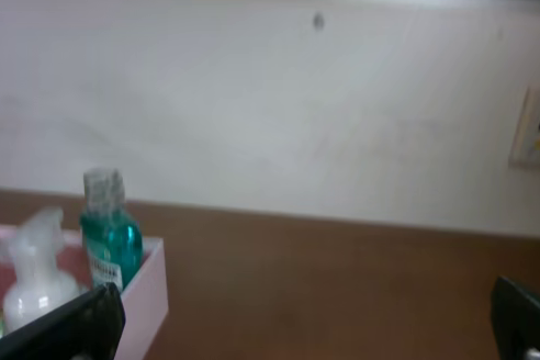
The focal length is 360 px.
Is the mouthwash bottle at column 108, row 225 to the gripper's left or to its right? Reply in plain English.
To reach the mouthwash bottle at column 108, row 225, the hand has to go left.
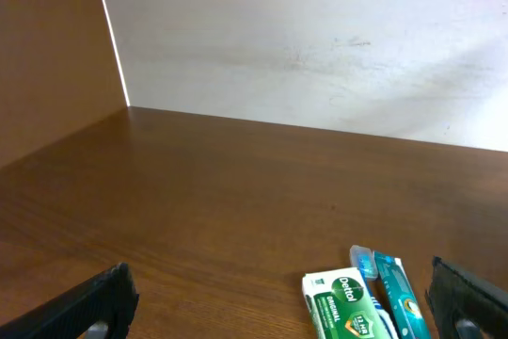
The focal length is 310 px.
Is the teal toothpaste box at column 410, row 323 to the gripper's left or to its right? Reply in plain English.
To reach the teal toothpaste box at column 410, row 323, the hand has to go right.
